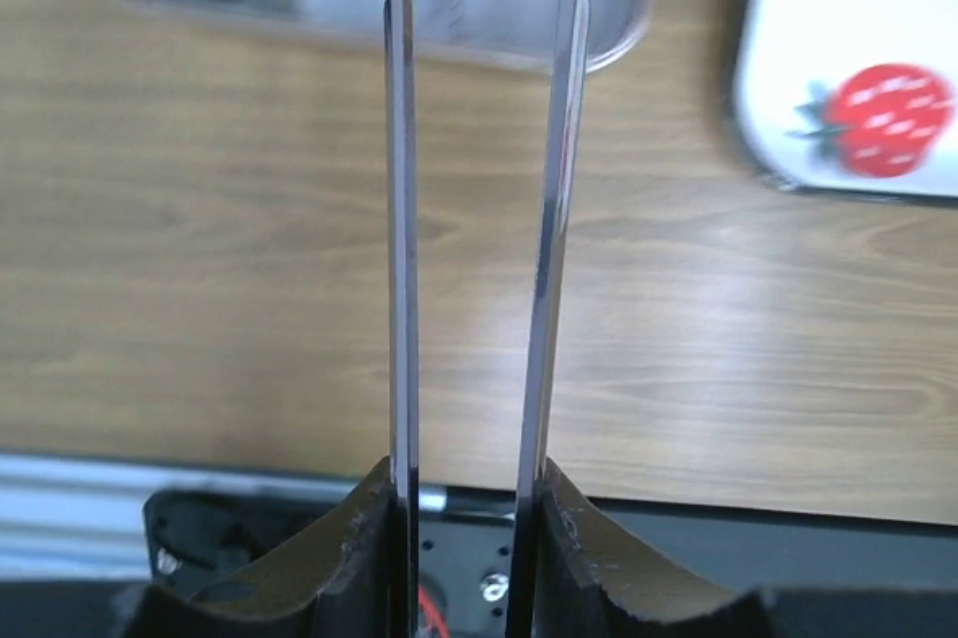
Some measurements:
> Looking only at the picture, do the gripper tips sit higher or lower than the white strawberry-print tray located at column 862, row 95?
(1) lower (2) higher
(1)
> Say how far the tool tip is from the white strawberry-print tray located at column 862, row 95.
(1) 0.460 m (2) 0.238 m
(2)
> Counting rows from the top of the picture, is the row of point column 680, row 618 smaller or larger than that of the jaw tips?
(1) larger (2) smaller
(1)
